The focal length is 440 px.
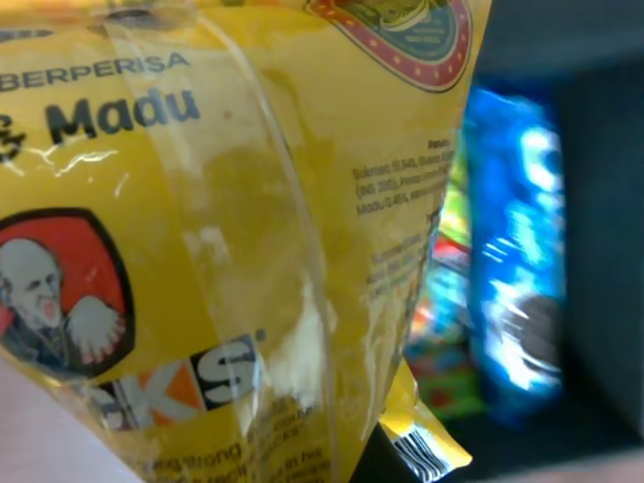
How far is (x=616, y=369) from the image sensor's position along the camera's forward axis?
8.53 inches

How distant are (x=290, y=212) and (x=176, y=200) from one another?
0.02m

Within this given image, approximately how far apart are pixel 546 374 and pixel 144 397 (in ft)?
0.76

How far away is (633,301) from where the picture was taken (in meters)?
0.20

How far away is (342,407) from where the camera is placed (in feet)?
0.24

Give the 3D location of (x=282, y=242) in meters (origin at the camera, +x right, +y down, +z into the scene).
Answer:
(-0.006, 0.000, 0.063)

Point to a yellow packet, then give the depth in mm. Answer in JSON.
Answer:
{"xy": [200, 228], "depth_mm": 56}

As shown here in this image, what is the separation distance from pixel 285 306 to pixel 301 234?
0.01 meters

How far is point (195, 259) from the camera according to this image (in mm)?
56

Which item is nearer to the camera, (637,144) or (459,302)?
(637,144)

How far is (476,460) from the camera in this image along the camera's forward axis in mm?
212

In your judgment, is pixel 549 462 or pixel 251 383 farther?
pixel 549 462

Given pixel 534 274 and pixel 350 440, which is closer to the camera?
pixel 350 440

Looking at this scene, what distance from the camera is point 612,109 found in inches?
7.77

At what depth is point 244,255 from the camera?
0.196 feet

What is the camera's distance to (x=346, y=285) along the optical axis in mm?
69

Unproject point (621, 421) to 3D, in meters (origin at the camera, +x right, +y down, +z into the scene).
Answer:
(0.145, 0.088, 0.217)

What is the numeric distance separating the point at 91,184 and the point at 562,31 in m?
0.17
